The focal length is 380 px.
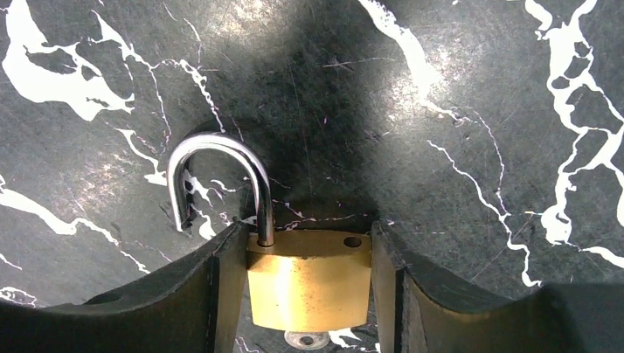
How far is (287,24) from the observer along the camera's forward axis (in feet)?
0.39

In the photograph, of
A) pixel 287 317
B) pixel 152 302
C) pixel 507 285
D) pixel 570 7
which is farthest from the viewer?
pixel 507 285

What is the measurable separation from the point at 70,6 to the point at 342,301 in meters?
0.13

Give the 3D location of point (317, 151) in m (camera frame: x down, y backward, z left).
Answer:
(-0.009, -0.138, -0.002)

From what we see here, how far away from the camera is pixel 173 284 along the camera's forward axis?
0.08 metres

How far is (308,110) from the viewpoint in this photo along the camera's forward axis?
0.431ft

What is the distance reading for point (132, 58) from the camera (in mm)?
124

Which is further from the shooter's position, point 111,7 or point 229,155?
point 229,155

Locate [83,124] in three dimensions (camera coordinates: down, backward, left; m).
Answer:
(-0.018, -0.134, 0.079)

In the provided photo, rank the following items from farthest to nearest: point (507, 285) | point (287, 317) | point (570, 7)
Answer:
point (507, 285), point (287, 317), point (570, 7)

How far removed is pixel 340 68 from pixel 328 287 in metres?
0.08

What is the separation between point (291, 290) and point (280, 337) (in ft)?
0.17

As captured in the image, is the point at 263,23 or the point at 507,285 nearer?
the point at 263,23

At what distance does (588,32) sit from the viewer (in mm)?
119

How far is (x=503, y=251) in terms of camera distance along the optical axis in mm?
158

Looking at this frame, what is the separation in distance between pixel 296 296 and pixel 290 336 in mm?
33

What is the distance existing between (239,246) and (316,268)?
1.32 inches

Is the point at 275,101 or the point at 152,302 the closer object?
the point at 152,302

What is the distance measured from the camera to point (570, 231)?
154 millimetres

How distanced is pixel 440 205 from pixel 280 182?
0.06 meters

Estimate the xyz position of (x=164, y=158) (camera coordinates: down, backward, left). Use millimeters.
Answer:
(-6, -140, 53)

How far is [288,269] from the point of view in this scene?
0.14 m

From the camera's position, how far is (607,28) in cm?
11.9
